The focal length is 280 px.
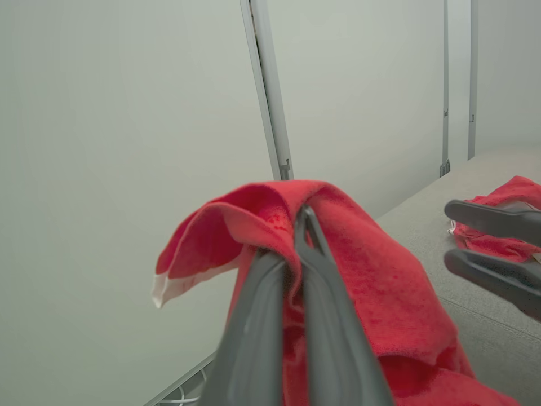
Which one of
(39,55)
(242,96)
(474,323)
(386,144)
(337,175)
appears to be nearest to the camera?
(474,323)

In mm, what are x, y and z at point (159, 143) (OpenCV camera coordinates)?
(-228, -124, 592)

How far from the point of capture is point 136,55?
1.756 ft

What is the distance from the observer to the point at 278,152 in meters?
0.787

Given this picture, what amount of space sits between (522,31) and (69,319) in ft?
5.633

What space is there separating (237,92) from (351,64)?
444 millimetres

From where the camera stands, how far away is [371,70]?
36.74 inches

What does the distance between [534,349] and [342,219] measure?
0.405 meters

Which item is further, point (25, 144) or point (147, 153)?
point (147, 153)

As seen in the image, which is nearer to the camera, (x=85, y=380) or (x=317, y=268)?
(x=317, y=268)

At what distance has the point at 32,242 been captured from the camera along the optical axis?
497mm

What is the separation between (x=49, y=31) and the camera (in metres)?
0.455

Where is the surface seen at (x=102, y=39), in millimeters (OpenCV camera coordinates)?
(-297, -291, 499)

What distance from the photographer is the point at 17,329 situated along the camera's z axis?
50.5 centimetres

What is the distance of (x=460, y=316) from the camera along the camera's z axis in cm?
38.0

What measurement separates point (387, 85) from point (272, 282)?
1.140 m

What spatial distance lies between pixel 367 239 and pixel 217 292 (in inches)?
27.09

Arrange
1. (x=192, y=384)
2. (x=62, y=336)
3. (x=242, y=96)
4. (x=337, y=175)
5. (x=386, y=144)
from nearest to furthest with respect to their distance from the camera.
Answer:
(x=62, y=336), (x=242, y=96), (x=192, y=384), (x=337, y=175), (x=386, y=144)

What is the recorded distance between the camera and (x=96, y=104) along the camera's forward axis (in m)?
0.514

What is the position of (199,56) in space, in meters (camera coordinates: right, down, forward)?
(-0.153, -0.319, 0.604)

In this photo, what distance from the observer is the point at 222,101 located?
0.656 meters

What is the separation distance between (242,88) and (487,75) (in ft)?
3.911

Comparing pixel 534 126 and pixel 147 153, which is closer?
pixel 147 153
